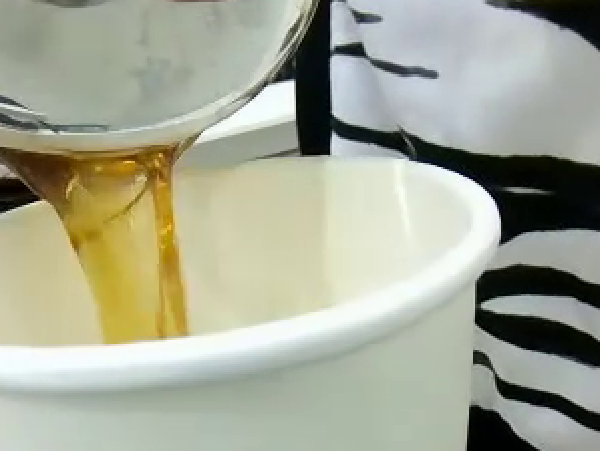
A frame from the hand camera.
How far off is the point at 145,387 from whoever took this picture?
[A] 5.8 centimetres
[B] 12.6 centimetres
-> A
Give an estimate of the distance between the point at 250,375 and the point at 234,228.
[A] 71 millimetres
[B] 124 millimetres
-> A
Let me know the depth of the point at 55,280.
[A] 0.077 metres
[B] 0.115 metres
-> B
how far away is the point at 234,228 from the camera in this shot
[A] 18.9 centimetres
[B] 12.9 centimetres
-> B
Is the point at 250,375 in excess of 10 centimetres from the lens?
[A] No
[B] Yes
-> A
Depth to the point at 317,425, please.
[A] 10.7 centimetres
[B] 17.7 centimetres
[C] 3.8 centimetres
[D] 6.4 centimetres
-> D
